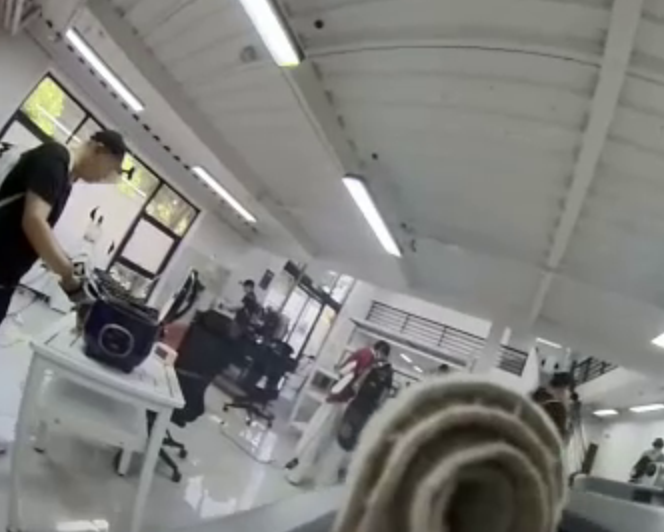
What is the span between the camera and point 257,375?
380.0 centimetres

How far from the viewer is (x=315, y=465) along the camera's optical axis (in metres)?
2.393

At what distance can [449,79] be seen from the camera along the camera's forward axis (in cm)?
166.1

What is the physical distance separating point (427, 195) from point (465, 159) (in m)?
0.657

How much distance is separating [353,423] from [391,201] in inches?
87.42

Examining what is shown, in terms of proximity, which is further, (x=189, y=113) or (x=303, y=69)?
(x=189, y=113)

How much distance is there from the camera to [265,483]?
2.192m

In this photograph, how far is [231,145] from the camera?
385.7 centimetres

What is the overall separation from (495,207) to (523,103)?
1.035m

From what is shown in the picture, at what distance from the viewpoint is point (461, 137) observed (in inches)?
77.91

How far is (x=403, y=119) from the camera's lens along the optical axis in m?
2.159

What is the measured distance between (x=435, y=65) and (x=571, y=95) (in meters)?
0.799

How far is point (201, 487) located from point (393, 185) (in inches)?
116.19

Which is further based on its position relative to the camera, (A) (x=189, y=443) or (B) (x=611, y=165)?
(A) (x=189, y=443)

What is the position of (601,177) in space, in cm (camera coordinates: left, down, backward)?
(-163.8, -67.9, -144.1)

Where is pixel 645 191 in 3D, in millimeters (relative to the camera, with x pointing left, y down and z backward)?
(-1874, -608, -1255)

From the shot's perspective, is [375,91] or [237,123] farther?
[237,123]

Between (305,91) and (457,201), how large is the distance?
1.527 m

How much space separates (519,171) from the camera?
1878mm

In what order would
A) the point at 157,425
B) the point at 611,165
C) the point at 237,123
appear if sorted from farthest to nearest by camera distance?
1. the point at 237,123
2. the point at 611,165
3. the point at 157,425

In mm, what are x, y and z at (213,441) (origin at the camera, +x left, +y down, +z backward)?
(1220, 1569, -2627)

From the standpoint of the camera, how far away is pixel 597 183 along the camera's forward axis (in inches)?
58.64

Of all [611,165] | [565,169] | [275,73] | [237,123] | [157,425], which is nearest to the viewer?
[157,425]
